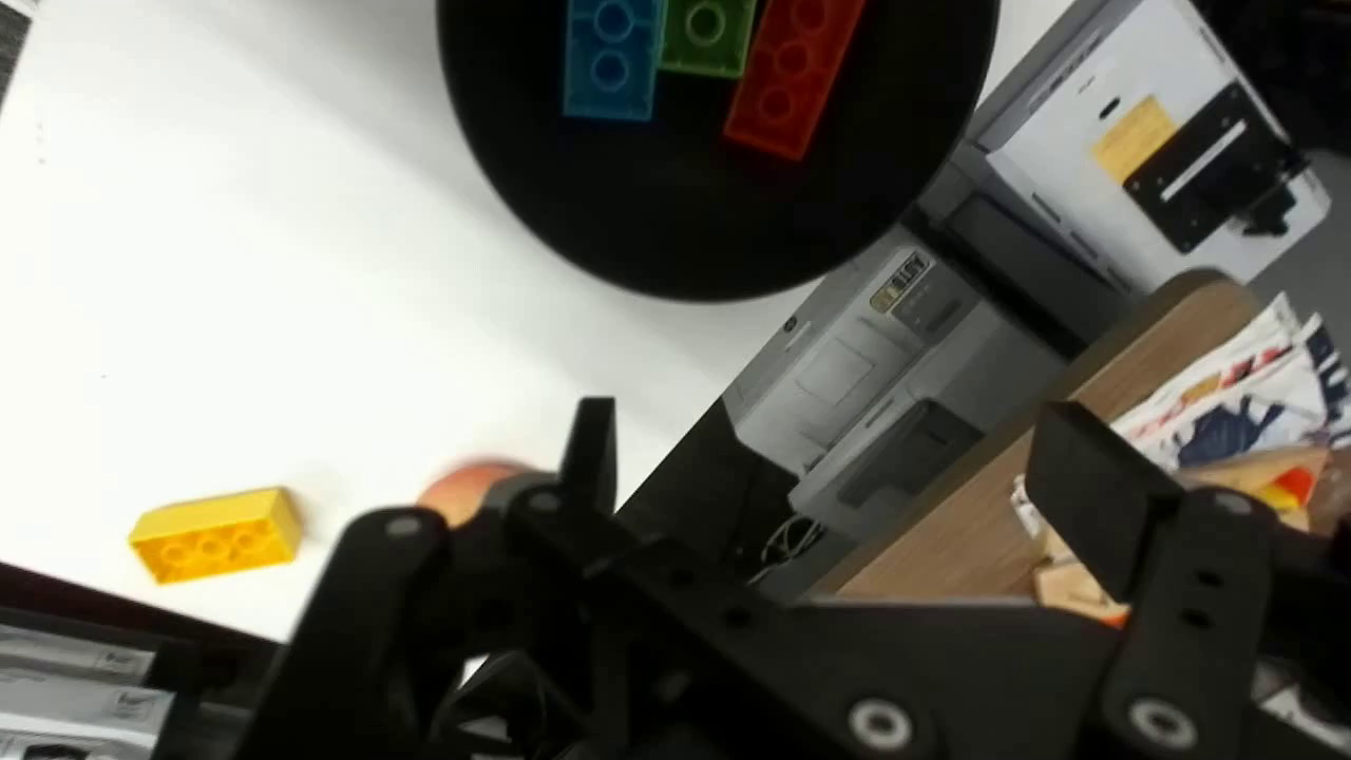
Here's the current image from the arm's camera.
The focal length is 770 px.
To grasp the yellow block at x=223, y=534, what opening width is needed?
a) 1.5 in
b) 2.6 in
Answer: a
